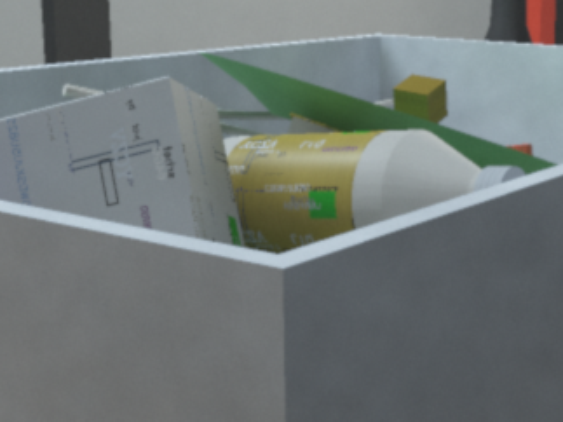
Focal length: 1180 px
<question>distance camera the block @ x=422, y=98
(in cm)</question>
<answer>79</answer>
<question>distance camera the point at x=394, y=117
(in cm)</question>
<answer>59</answer>
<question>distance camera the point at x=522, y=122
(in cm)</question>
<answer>89</answer>
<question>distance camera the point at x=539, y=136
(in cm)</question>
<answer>88</answer>
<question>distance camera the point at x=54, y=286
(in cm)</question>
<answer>33</answer>
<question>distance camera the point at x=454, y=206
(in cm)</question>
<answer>33</answer>
